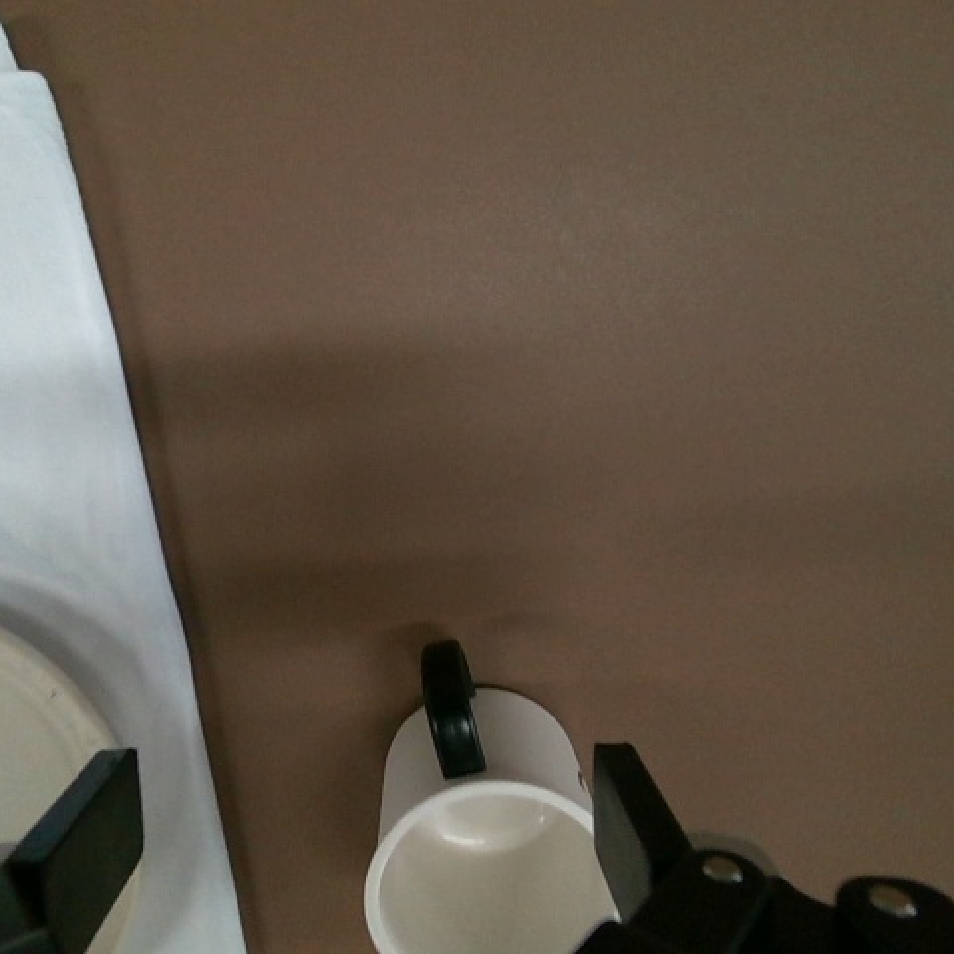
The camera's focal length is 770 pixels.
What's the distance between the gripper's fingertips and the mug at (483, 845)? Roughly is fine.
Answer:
0.22 m.
